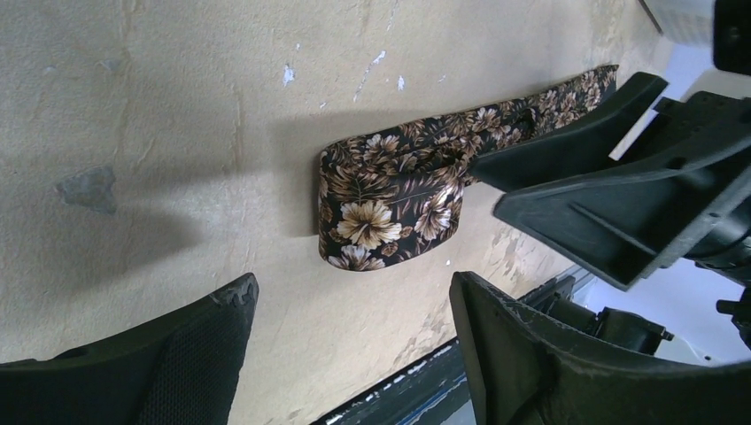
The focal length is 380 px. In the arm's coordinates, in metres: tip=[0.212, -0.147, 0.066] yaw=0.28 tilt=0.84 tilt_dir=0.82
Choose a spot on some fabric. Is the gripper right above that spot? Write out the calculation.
Fabric: at (395, 177)
Where the gripper would land: (280, 229)
Error right in the picture: about 0.041 m
Error up in the picture: about 0.027 m
Picture right, in the arm's axes = (cos(yaw), sin(yaw)) = (cos(0.28), sin(0.28)) = (0.961, 0.276)
Picture up, in the arm's axes = (-sin(yaw), cos(yaw)) = (-0.276, 0.961)
Move = error right * picture right + error up * picture up = 0.041 * (0.961, 0.276) + 0.027 * (-0.276, 0.961) = (0.032, 0.037) m
New position = tip + move = (0.212, -0.147) + (0.032, 0.037) = (0.244, -0.110) m
Distance to move = sqrt(0.032^2 + 0.037^2) = 0.049 m
Lined up (within 0.02 m)? 0.049 >= 0.02, so no
